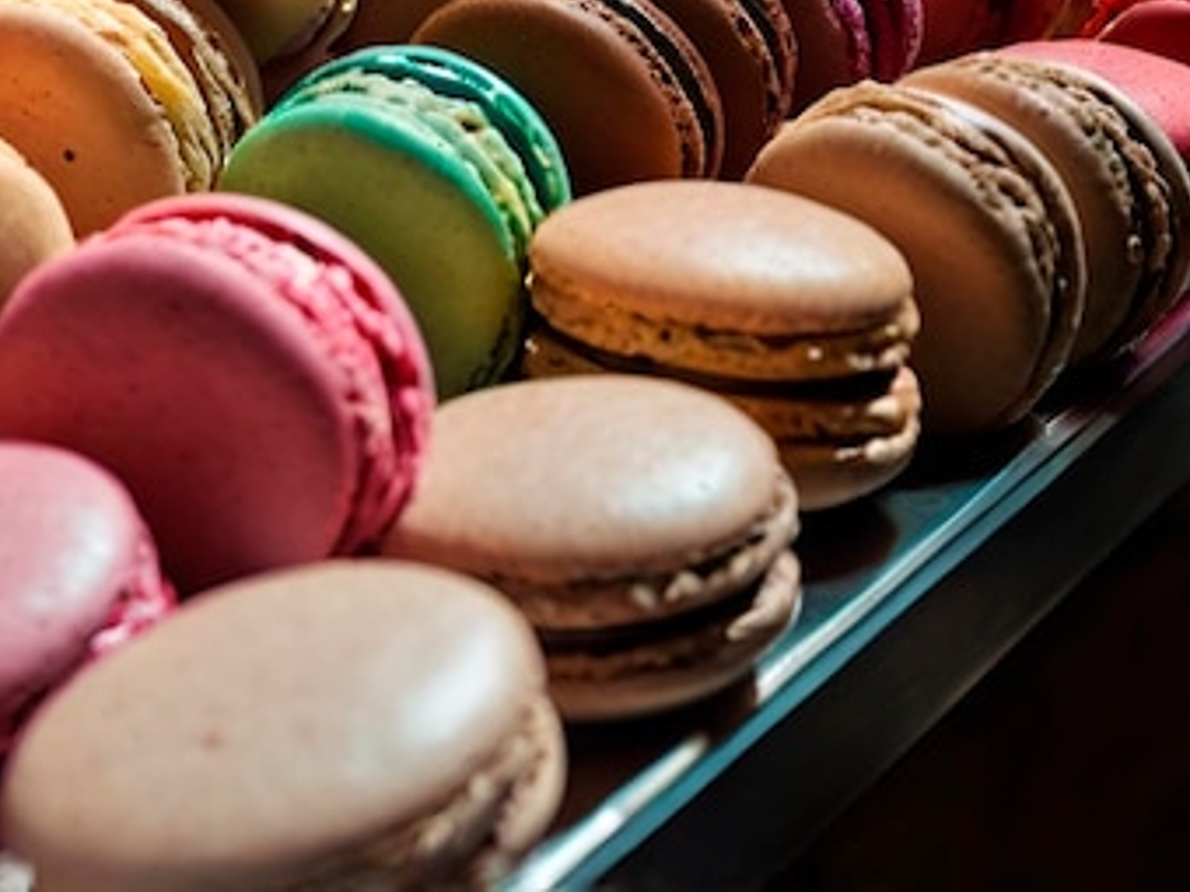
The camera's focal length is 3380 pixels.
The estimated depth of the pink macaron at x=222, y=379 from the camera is 35.5 cm.
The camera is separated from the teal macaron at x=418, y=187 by 40.1 cm.
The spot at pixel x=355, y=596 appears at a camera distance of 33.0 cm.
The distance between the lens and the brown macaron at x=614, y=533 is 35.1 cm.
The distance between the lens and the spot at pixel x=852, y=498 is 39.2 cm.
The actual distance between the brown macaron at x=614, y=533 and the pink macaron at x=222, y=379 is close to 4.4 cm.
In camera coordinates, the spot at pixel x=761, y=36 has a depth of 45.8 cm.
